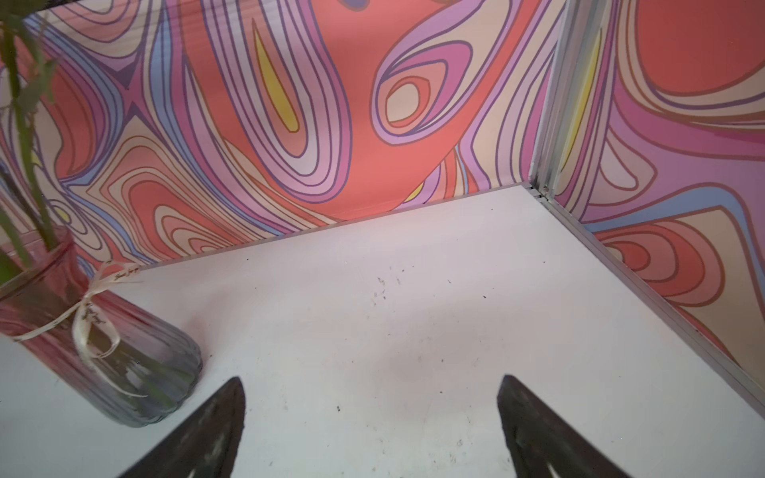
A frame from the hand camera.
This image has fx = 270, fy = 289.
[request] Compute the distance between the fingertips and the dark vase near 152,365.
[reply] About 31.5 cm.
